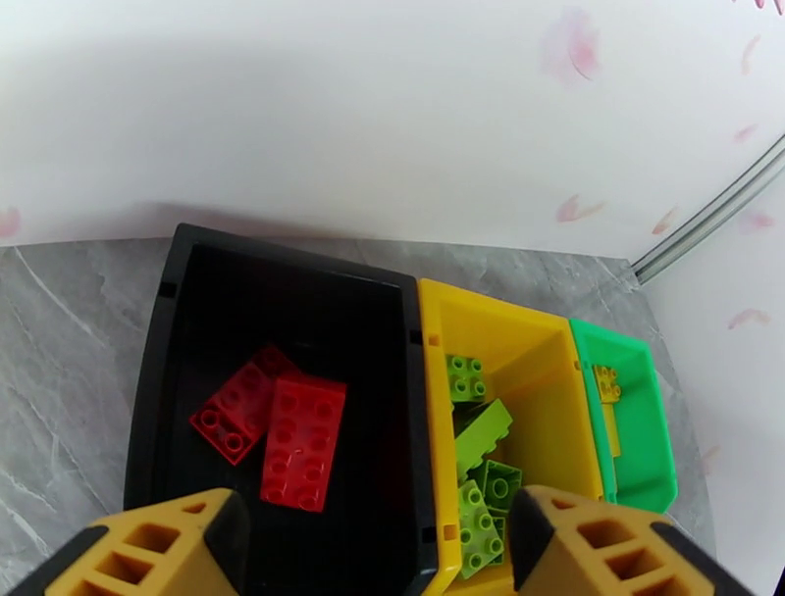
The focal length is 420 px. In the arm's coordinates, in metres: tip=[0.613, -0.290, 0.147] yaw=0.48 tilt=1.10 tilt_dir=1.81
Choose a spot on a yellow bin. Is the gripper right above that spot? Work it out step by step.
Yellow bin: at (524, 346)
Going straight down, the gripper lands at: (273, 520)
Gap right in the image ≈ 0.145 m
Gap up in the image ≈ 0.113 m
Image right, in the arm's axes = (cos(yaw), sin(yaw)) = (cos(0.48), sin(0.48)) = (0.887, 0.462)
Image up, in the arm's axes = (-sin(yaw), cos(yaw)) = (-0.462, 0.887)
Move = gap right × image right + gap up × image up = 0.145 × (0.887, 0.462) + 0.113 × (-0.462, 0.887) = (0.076, 0.167) m
Target = tip + move = (0.613, -0.290) + (0.076, 0.167) = (0.689, -0.123) m
Length of the move = √(0.076² + 0.167²) = 0.183 m
Lined up (within 0.02 m)? 0.183 ≥ 0.02, so no
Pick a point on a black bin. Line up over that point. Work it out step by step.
Black bin: at (235, 294)
Going straight down, the gripper lands at: (273, 520)
Gap right in the image ≈ -0.040 m
Gap up in the image ≈ 0.103 m
Image right, in the arm's axes = (cos(yaw), sin(yaw)) = (cos(0.48), sin(0.48)) = (0.887, 0.462)
Image up, in the arm's axes = (-sin(yaw), cos(yaw)) = (-0.462, 0.887)
Move = gap right × image right + gap up × image up = -0.040 × (0.887, 0.462) + 0.103 × (-0.462, 0.887) = (-0.083, 0.073) m
Target = tip + move = (0.613, -0.290) + (-0.083, 0.073) = (0.530, -0.217) m
Length of the move = √((-0.083)² + 0.073²) = 0.111 m
Lined up already (within 0.02 m)? 0.111 ≥ 0.02, so no
